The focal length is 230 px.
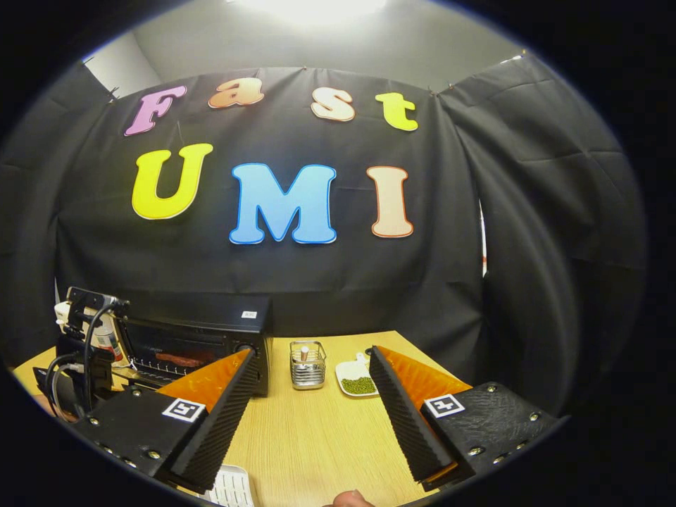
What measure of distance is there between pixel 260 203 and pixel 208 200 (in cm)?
17.7

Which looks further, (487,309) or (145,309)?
(487,309)

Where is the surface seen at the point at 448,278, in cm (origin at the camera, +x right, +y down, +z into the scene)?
(41.6, 10.2, 77.0)

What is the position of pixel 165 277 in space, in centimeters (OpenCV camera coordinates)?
(-56.4, 8.7, 58.8)

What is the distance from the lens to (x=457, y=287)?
76.8cm

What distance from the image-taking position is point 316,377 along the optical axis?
0.409m

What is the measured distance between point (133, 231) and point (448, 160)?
1267mm

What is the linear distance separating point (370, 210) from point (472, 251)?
0.449m

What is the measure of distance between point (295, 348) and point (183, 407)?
444mm

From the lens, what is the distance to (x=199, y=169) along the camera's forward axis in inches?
24.00

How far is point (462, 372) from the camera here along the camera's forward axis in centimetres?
71.5

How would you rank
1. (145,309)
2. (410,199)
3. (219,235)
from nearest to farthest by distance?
1. (145,309)
2. (219,235)
3. (410,199)

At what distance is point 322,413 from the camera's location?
0.317 m

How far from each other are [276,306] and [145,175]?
0.731 m

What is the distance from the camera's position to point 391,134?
2.547 feet

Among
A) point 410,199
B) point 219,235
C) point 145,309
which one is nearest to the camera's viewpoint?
point 145,309

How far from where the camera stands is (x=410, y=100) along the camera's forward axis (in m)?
0.826

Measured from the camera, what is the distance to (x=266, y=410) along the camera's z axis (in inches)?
12.32

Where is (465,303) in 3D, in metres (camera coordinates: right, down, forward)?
(0.500, 0.214, 0.762)

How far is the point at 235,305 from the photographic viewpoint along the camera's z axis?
45.0 cm

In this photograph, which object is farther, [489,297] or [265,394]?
[489,297]

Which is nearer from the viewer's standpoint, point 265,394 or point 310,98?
point 265,394

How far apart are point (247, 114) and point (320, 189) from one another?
45.5cm
